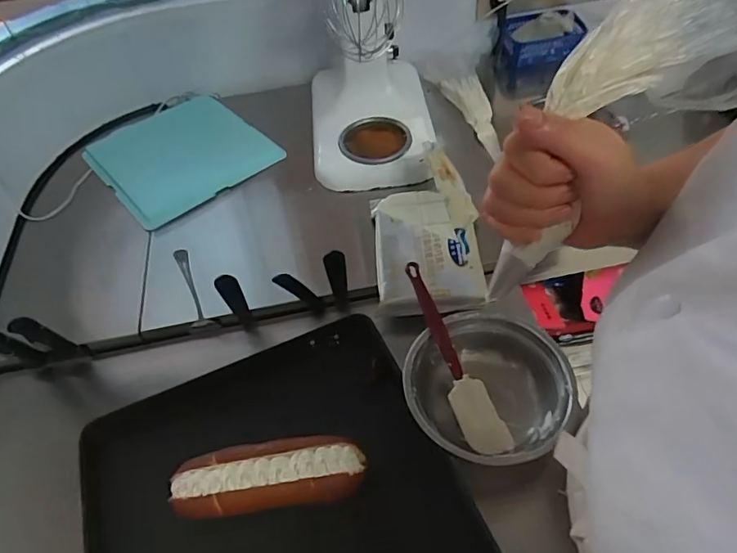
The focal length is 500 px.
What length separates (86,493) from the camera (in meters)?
0.593

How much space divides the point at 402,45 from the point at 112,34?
602mm

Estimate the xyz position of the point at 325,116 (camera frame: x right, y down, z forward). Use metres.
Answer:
(-0.087, -0.320, 1.004)

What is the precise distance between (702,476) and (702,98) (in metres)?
0.305

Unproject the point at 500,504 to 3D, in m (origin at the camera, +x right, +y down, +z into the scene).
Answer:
(0.139, 0.240, 0.529)

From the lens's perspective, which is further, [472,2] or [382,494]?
[472,2]

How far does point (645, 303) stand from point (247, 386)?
533 mm

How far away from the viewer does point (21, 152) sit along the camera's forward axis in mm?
1358

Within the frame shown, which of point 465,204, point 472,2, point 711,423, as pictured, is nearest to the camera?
point 711,423

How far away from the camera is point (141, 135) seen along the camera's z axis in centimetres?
105.7

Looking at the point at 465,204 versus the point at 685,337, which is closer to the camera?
the point at 685,337

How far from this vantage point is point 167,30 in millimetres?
1047

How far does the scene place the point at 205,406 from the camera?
66.6 centimetres

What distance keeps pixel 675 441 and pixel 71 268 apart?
39.98 inches

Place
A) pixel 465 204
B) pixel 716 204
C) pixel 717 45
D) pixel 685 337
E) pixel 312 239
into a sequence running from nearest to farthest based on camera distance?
pixel 685 337
pixel 716 204
pixel 717 45
pixel 465 204
pixel 312 239

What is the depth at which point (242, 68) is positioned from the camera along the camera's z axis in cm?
116.5

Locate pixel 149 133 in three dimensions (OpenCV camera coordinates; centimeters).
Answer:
(-46.3, -30.2, 106.2)

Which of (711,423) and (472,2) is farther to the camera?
(472,2)

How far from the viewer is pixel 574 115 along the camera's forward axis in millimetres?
299

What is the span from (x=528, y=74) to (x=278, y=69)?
0.567m

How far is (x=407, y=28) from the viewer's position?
106.3 centimetres

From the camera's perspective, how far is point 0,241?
2.581 feet

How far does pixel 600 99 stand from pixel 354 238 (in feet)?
2.049
